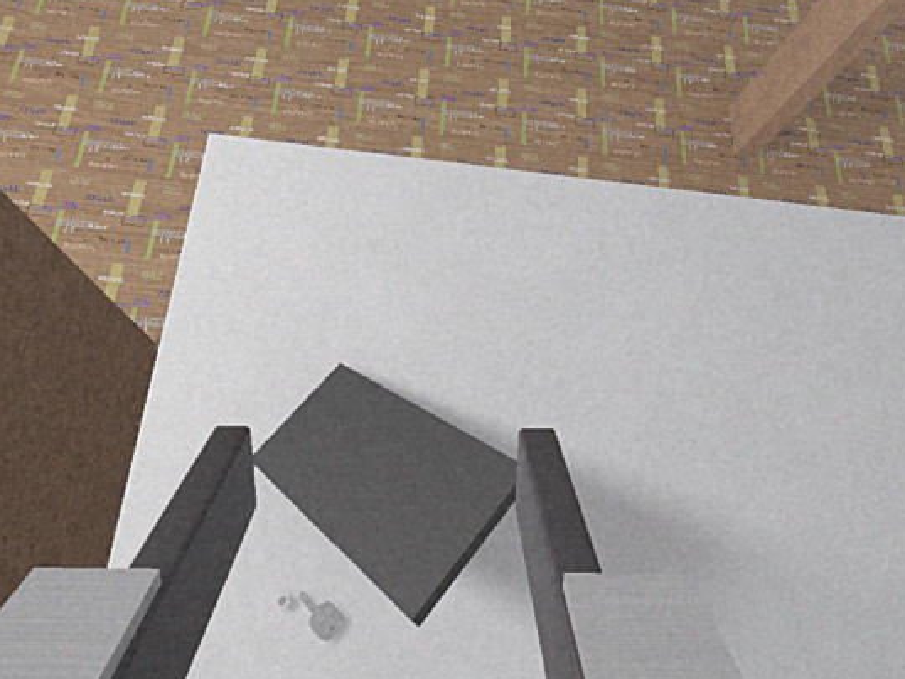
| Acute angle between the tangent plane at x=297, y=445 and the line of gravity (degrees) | 44 |
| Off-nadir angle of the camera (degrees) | 18 |
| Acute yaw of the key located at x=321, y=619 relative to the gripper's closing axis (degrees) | 44 |
